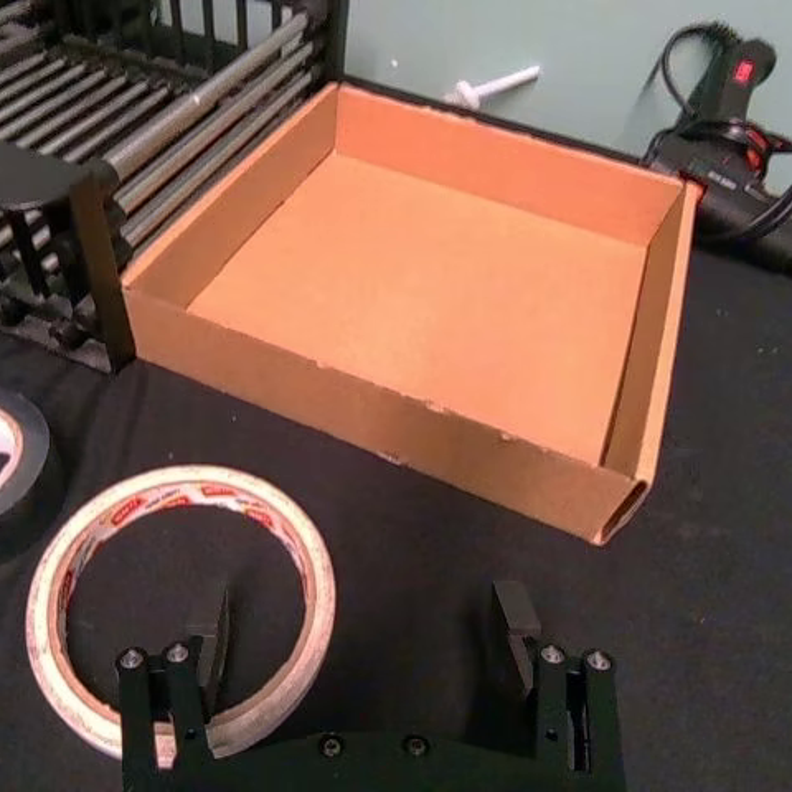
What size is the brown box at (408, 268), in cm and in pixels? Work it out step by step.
Actual size ≈ 20.0 cm
Opposite edges: (213, 189), (669, 375)
Apparent size = √((669 - 213)² + (375 - 189)²) = 492 px
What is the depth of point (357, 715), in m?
0.187
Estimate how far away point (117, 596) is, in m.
0.206
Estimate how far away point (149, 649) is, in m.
0.195
